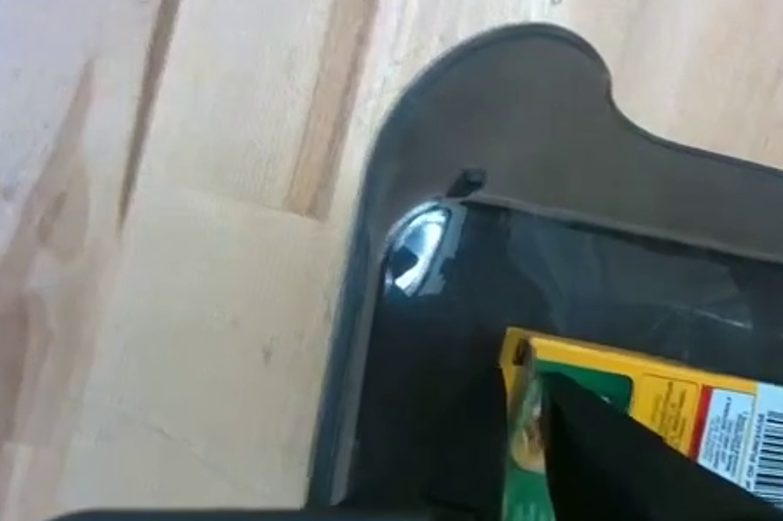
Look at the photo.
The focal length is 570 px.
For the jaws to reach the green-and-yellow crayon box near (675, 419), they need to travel 0.03 meters right, 0.01 meters down and 0.01 meters forward.
